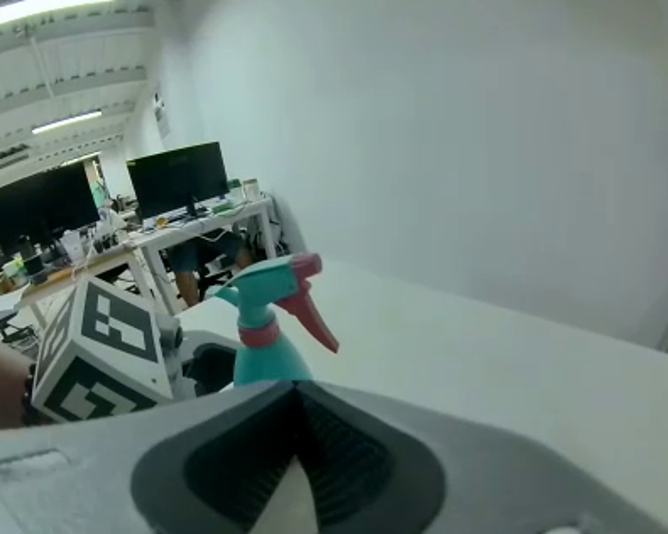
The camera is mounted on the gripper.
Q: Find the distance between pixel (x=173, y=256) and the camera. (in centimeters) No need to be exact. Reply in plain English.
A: The distance between the lens and pixel (x=173, y=256) is 147 cm.
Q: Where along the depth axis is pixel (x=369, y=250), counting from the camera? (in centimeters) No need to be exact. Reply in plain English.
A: In camera coordinates, pixel (x=369, y=250) has a depth of 143 cm.
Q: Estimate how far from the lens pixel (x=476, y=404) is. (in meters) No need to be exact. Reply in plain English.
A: Pixel (x=476, y=404) sits 0.25 m from the camera.
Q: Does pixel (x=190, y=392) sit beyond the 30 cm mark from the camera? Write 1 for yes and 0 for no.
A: 0
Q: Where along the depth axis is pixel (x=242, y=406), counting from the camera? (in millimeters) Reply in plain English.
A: The distance between the lens and pixel (x=242, y=406) is 78 mm.
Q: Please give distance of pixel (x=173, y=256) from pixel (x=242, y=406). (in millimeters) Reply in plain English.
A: Measured in 3D, the distance from pixel (x=173, y=256) to pixel (x=242, y=406) is 1728 mm.
